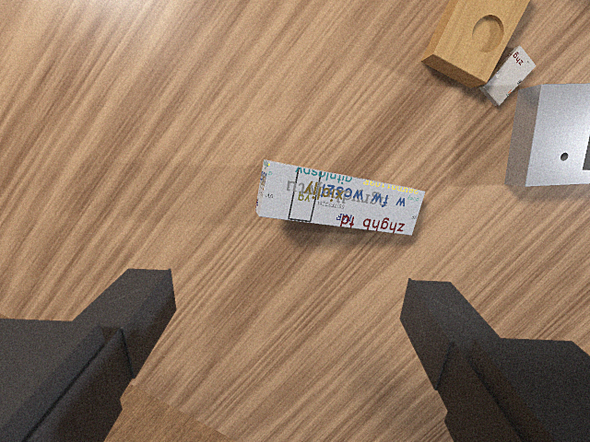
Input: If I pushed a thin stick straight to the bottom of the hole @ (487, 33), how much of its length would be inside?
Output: 4 mm
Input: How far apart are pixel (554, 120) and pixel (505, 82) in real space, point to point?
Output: 62 mm
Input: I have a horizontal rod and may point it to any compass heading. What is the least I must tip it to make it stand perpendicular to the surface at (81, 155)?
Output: 90°
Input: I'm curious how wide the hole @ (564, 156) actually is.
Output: 9 mm
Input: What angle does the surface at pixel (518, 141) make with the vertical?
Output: 0°
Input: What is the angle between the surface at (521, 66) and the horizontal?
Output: 0°
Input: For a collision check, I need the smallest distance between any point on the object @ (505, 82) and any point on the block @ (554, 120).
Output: 7 mm
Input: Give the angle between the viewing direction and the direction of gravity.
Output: 15°
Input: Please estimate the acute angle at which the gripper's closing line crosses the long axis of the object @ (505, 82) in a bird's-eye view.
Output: 52°
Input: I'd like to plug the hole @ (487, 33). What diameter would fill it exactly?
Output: 32 mm
